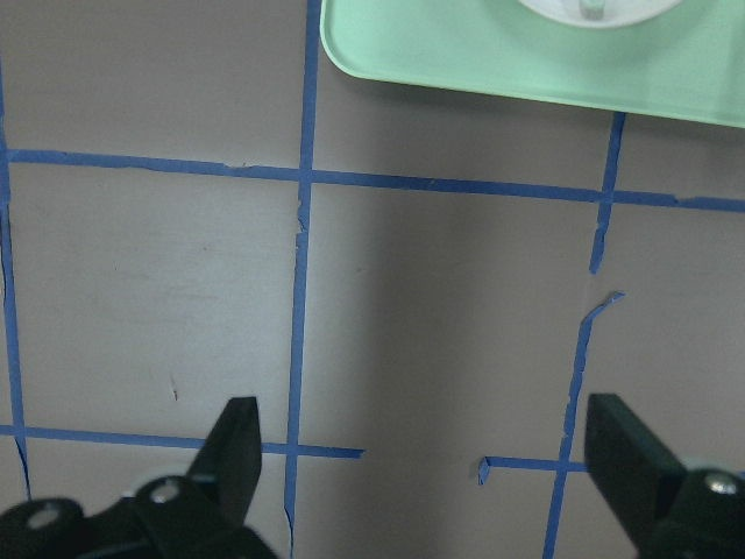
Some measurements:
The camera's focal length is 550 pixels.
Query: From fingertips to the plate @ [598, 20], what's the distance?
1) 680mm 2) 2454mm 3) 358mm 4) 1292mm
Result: 3) 358mm
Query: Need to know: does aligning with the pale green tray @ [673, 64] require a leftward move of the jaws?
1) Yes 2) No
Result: 2) No
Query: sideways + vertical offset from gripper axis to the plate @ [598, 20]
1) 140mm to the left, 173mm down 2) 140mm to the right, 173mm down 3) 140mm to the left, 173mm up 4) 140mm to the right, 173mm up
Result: 4) 140mm to the right, 173mm up
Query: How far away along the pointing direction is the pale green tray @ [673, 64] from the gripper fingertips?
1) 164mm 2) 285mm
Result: 2) 285mm
